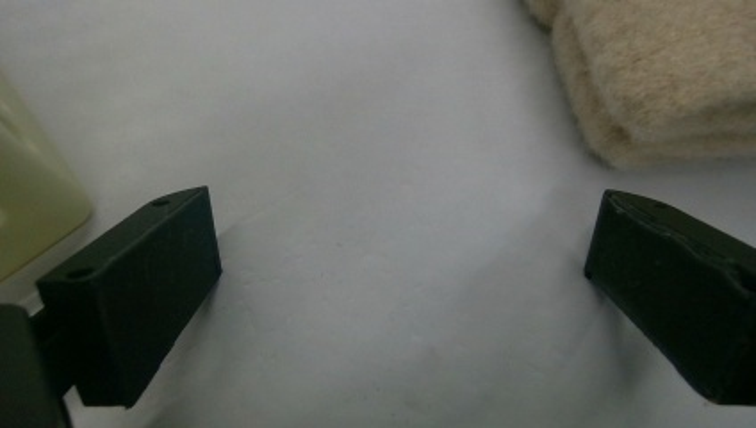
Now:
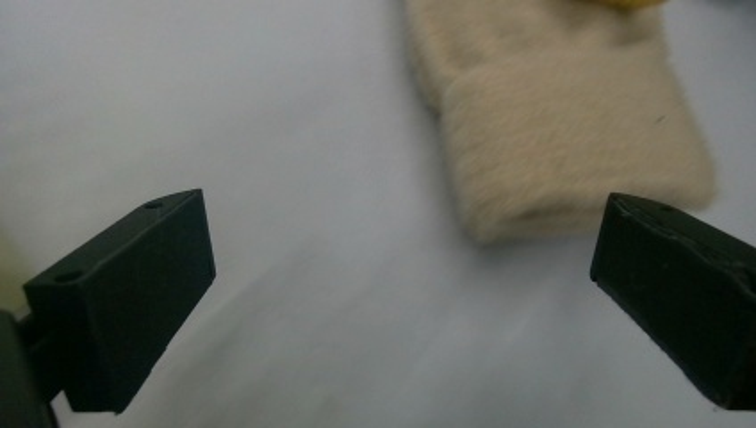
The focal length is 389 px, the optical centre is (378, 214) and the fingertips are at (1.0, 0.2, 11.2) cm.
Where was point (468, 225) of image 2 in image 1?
[605, 139]
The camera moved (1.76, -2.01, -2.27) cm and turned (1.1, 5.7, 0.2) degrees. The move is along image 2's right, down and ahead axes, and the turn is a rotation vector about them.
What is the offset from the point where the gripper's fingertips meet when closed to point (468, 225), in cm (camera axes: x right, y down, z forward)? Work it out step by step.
In image 1: (605, 139)
Lens distortion: small
Corrected for the turn = (605, 139) rotated by (-1.1, -5.7, -0.2) degrees = (555, 150)
Shift in x = 555 - 468 = 87 px
Pixels from centre = 555 - 378 = 177 px
Depth = (focal length × move right - pixels from centre × move ahead) / shift = (389 × 1.76 - 177 × (-2.27)) / 87 = (684.64 - (-401.79)) / 87 = 1086.43 / 87 = 12.5 cm
Right of the camera = (x - centre x) × depth / focal length = (468 - 378) × 12.5 / 389 = 2.9 cm
Down from the camera = (y - centre y) × depth / focal length = (225 - 214) × 12.5 / 389 = 0.4 cm
Offset = (right, down, depth) - fingertips = (2.9, 0.4, 12.5) - (1.0, 0.2, 11.2) = (1.9, 0.2, 1.3) cm
Would closing now pinch that exact spot? maybe
